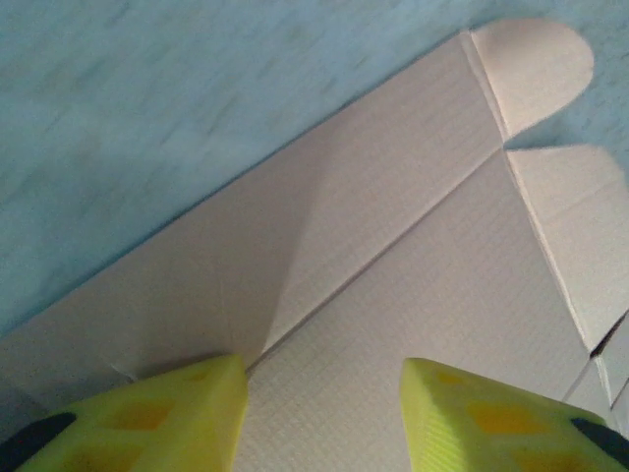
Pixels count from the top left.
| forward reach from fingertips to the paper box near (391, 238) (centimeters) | 3.2 |
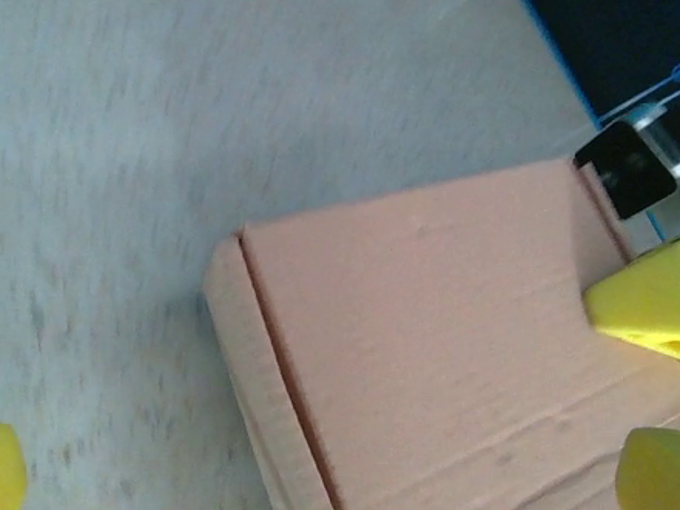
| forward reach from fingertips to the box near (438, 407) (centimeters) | 6.4 |
